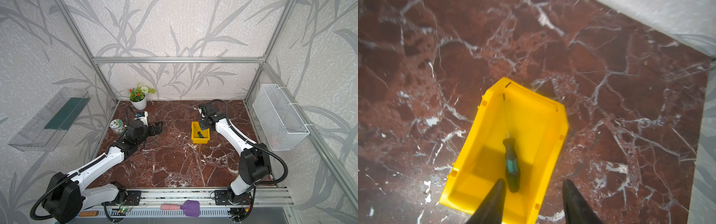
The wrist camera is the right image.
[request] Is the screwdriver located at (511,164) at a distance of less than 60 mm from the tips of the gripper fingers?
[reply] No.
